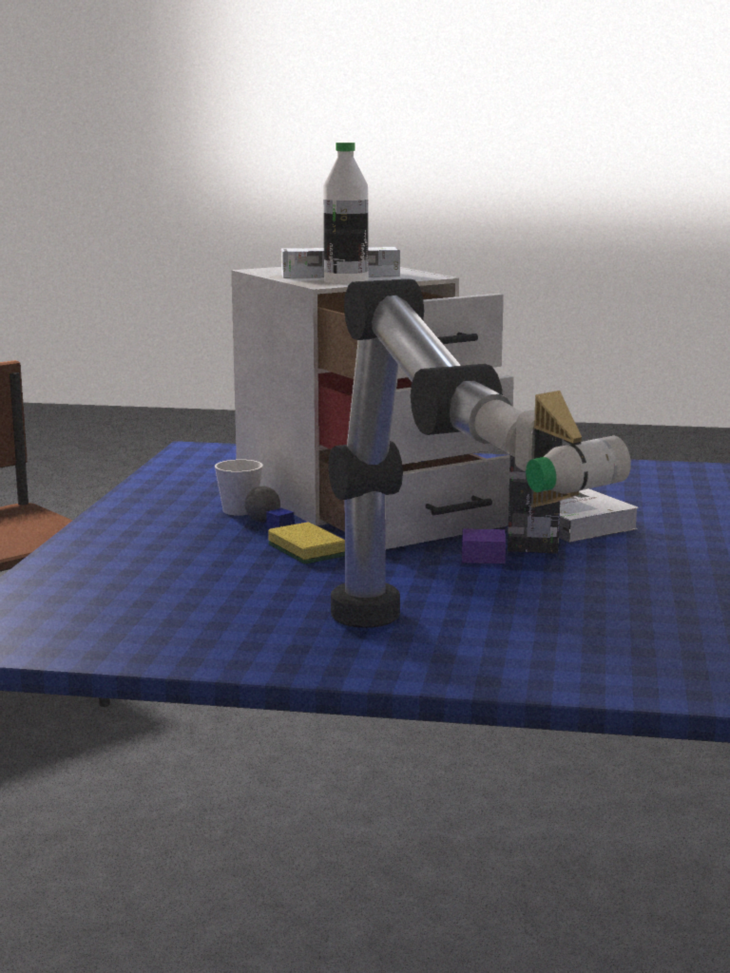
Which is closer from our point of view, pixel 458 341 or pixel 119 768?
pixel 458 341

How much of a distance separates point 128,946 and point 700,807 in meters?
1.292

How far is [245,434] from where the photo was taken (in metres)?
2.342

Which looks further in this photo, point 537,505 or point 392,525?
point 392,525

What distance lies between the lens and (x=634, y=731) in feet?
4.965

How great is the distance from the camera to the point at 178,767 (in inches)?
127.93

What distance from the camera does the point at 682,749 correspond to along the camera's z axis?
10.945 feet

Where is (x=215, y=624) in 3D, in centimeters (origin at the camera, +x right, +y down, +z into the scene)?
(-19.1, 17.6, 175.9)

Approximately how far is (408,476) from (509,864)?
1162 millimetres

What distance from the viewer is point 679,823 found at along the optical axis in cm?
299.4

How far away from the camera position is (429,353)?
4.806 feet

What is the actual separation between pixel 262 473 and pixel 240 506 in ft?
0.357

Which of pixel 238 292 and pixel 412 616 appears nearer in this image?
pixel 412 616

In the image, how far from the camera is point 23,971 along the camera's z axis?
8.162 feet

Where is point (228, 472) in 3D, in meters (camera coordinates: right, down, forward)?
(-0.217, -0.022, 2.194)

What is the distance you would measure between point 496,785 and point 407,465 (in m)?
1.101

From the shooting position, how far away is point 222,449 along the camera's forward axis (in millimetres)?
2639
